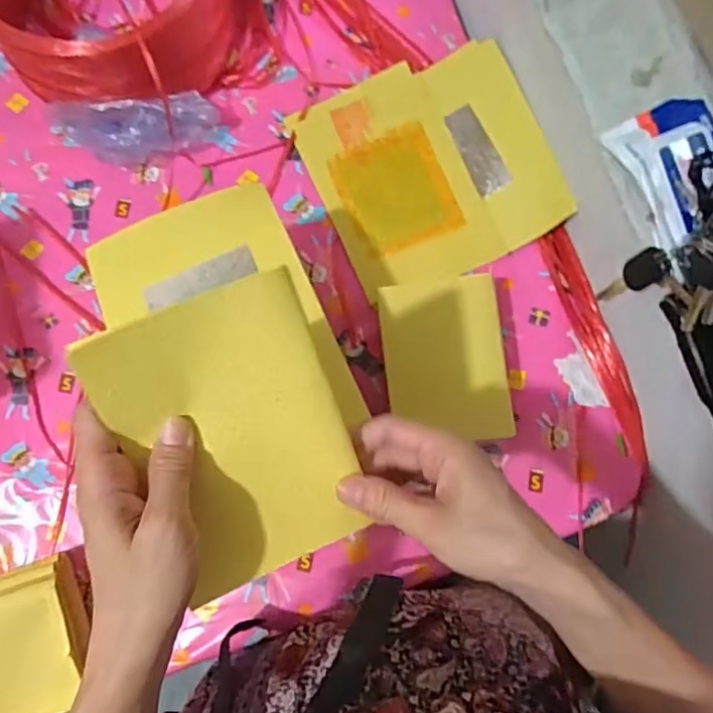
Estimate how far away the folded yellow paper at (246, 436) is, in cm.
31.8
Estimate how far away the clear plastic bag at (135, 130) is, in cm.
64.2
